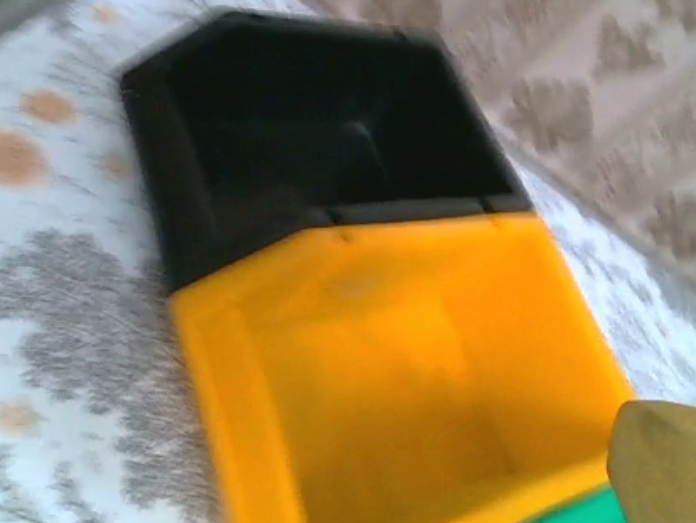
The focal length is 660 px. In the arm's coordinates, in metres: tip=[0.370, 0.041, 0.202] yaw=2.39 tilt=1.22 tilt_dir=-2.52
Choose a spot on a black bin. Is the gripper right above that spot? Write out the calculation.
Black bin: at (280, 127)
Spot straight below the gripper: below the image
Error right in the image ≈ 0.080 m
Error up in the image ≈ 0.254 m
Image right, in the arm's axes = (cos(yaw), sin(yaw)) = (cos(2.39), sin(2.39)) = (-0.731, 0.683)
Image up, in the arm's axes = (-sin(yaw), cos(yaw)) = (-0.683, -0.731)
Move = error right * image right + error up * image up = 0.080 * (-0.731, 0.683) + 0.254 * (-0.683, -0.731) = (-0.232, -0.131) m
Target = tip + move = (0.370, 0.041) + (-0.232, -0.131) = (0.138, -0.090) m
Length of the move = sqrt((-0.232)^2 + (-0.131)^2) = 0.266 m
Lined up (within 0.02 m)? 0.266 >= 0.02, so no
